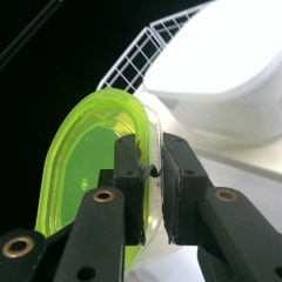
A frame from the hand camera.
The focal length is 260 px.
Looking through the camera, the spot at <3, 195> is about 107 cm away.
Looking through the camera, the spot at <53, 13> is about 105 cm away.
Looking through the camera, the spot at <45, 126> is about 111 cm away.
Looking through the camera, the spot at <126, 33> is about 123 cm away.
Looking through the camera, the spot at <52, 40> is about 107 cm away.
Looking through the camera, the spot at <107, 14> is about 118 cm away.
